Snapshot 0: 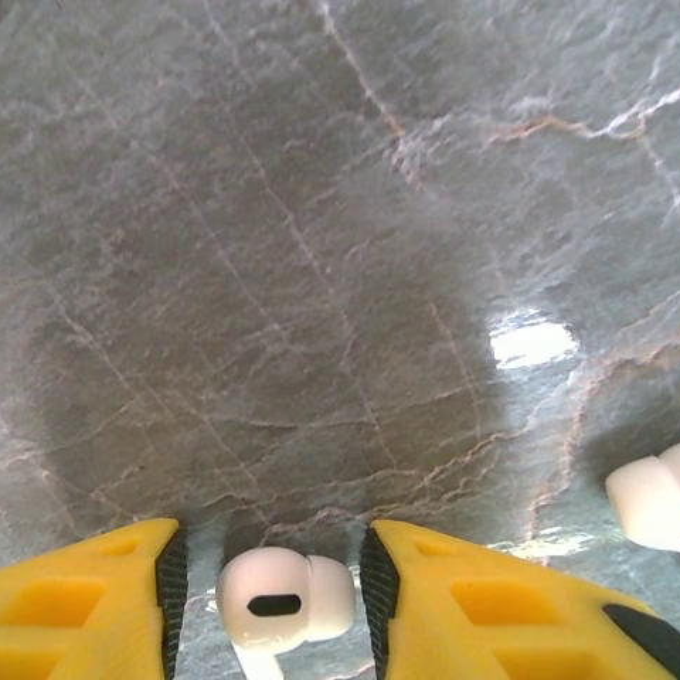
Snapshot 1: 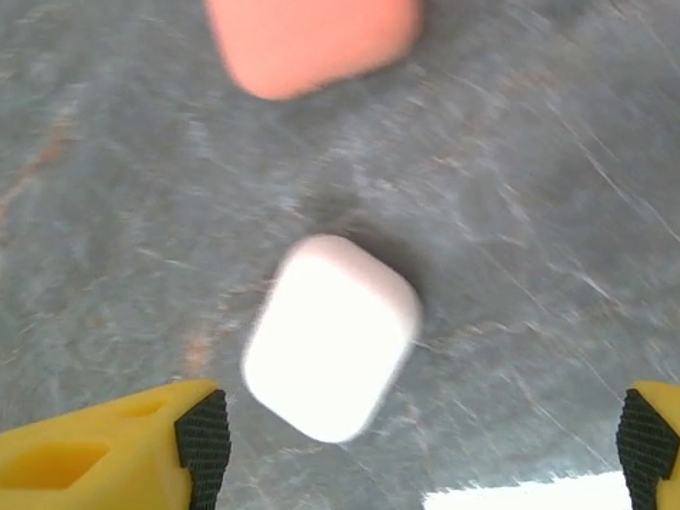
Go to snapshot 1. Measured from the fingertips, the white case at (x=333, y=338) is 72 mm away.
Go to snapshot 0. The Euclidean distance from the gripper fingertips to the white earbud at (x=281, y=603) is 12 mm.
